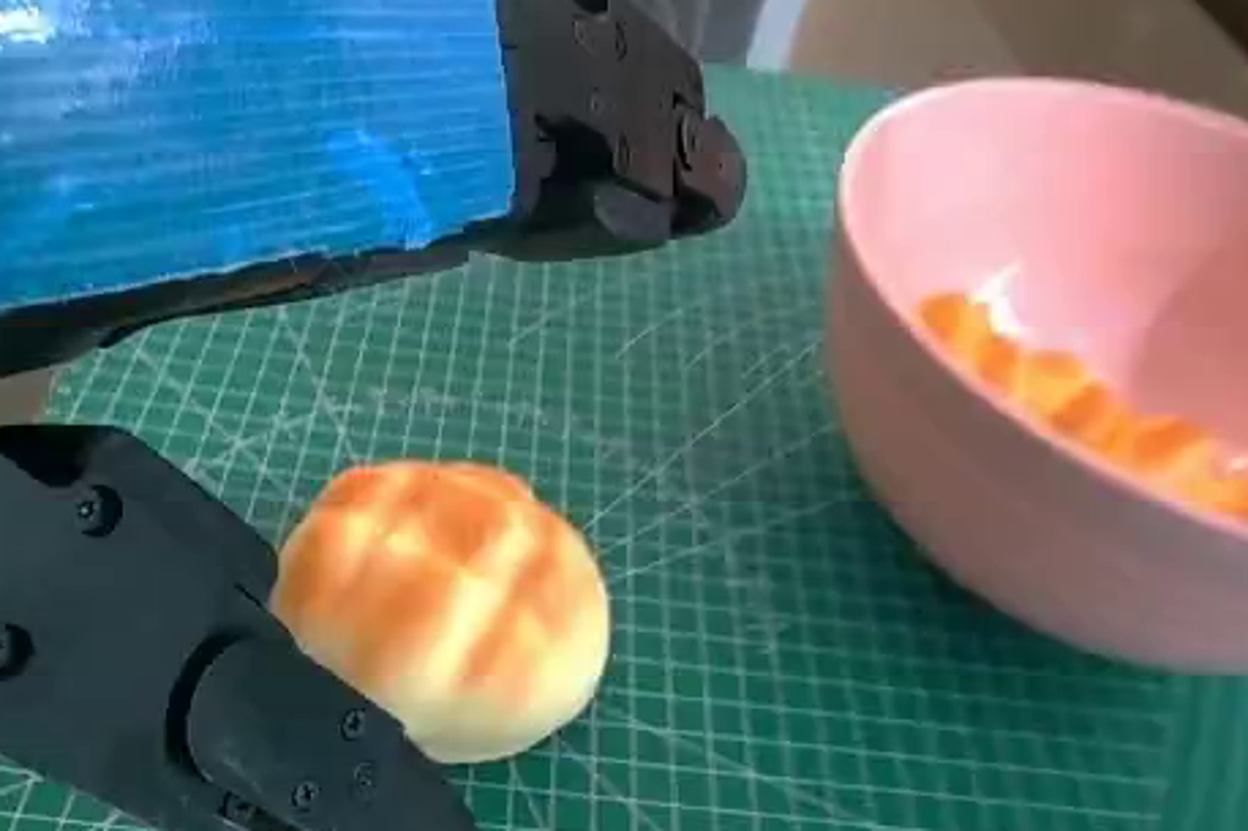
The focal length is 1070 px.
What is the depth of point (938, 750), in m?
0.27
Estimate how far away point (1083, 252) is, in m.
0.35
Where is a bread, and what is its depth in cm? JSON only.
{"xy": [434, 584], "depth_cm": 23.1}
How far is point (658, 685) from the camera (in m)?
0.27
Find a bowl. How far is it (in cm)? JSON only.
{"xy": [1162, 238], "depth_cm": 33.7}
